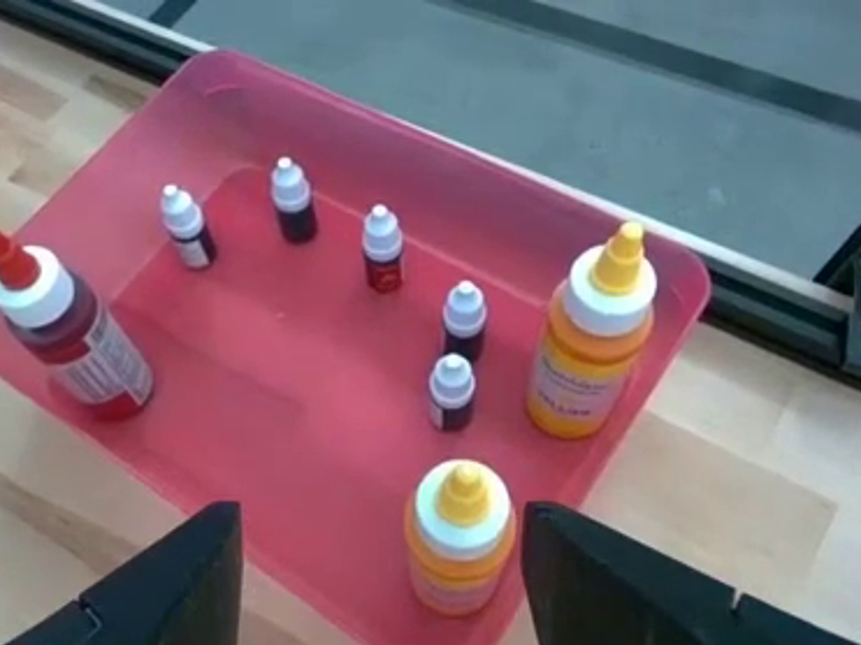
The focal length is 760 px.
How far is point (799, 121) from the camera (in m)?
1.414
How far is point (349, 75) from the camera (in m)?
1.612
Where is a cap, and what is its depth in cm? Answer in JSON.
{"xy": [465, 312], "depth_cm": 31.0}
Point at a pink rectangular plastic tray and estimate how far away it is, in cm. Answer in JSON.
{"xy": [279, 428], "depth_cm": 34.3}
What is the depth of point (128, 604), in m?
0.074
